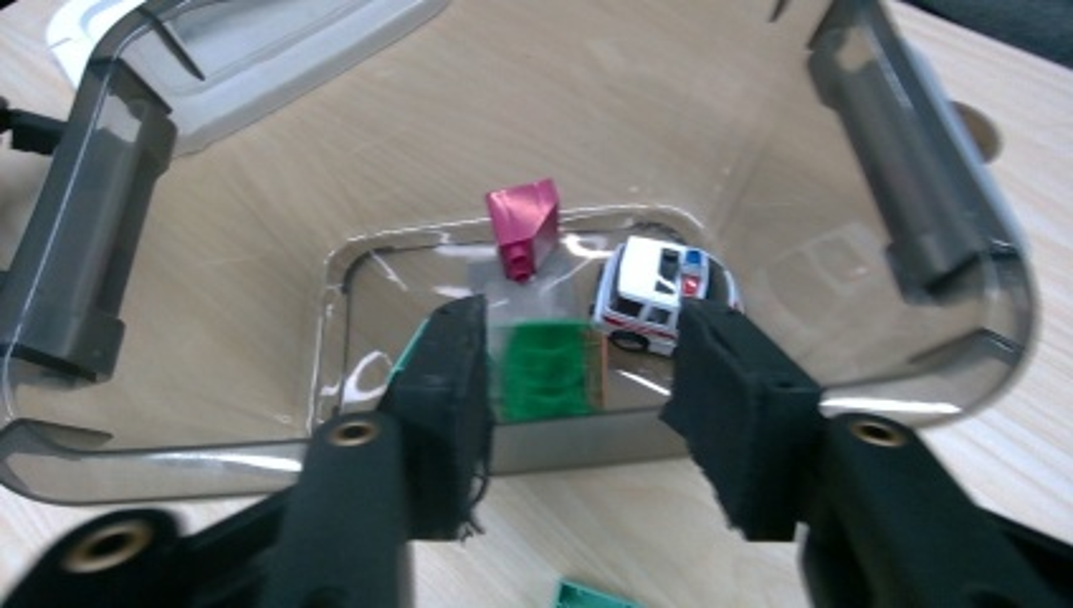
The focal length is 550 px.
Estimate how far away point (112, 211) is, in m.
0.16
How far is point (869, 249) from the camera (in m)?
0.16
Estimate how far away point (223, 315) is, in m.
0.27
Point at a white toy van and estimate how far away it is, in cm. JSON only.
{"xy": [654, 295], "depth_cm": 21.8}
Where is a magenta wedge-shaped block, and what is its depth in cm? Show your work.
Pixel: (525, 219)
Endpoints: (519, 185), (537, 269)
Apparent span = √((537 - 519)² + (269 - 185)²) = 86 px
Actual span ≈ 4.0 cm
Distance from the camera = focal length · actual span / apparent span = 550 · 4.0 / 86 = 25.6 cm
